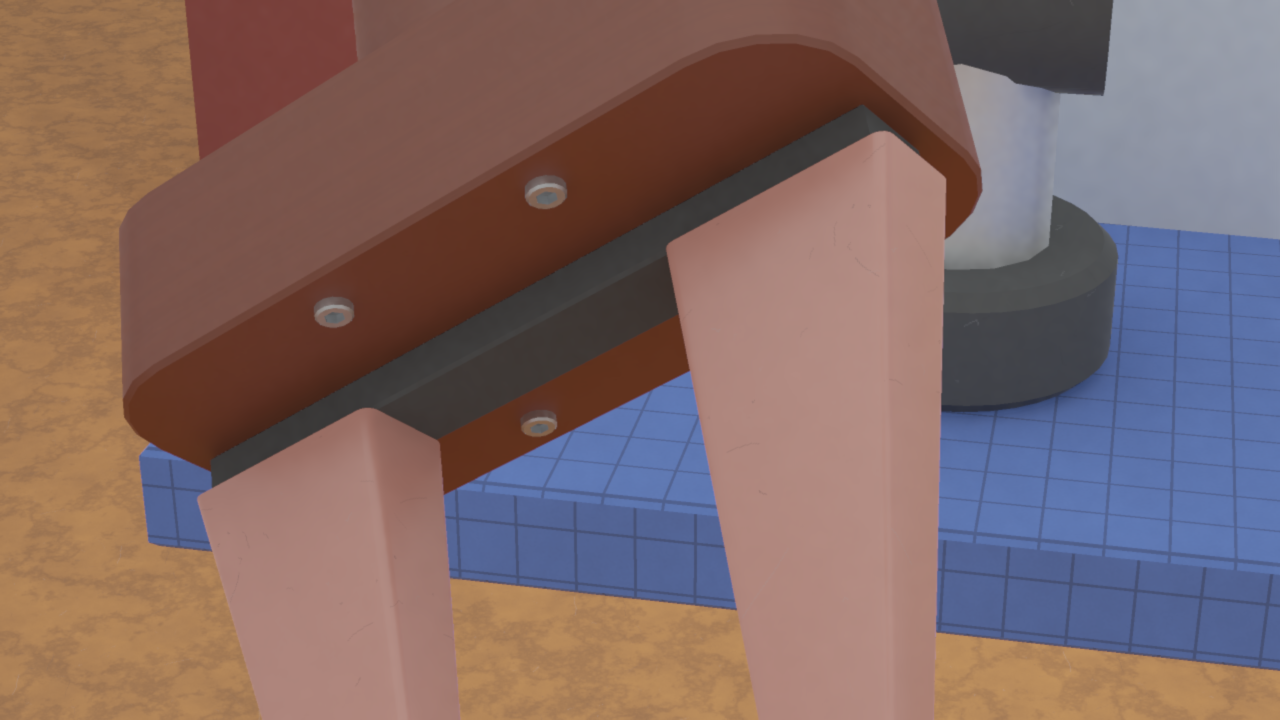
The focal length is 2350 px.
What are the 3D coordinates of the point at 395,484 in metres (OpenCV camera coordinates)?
(-0.031, 0.016, 0.300)

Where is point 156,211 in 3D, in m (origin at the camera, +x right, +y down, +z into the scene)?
(-0.064, -0.020, 0.312)

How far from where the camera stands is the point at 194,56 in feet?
9.25

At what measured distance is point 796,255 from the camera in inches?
10.59

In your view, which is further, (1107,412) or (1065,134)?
(1065,134)

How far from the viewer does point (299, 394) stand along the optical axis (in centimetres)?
31.0

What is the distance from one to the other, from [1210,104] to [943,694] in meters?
1.39

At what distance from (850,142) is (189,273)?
89mm

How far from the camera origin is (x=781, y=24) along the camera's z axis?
0.26 m

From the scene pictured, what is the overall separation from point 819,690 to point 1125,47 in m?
0.50

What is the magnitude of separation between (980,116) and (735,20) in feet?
1.16

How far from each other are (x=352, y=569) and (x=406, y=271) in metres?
0.04

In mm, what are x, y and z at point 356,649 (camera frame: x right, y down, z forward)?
(-35, 36, 290)

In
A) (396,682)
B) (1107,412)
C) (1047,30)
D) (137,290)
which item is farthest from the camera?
(1107,412)

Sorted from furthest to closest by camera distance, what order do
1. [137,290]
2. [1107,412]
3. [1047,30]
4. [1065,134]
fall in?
[1065,134]
[1107,412]
[1047,30]
[137,290]

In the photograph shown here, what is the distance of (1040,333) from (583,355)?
0.34 m

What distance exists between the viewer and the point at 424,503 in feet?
1.00

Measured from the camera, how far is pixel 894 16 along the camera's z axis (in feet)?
0.93

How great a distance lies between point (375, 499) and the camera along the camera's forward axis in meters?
0.30

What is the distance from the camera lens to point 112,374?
2.61 metres

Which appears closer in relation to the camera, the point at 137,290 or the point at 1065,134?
the point at 137,290

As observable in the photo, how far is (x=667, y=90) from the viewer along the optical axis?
0.873 ft
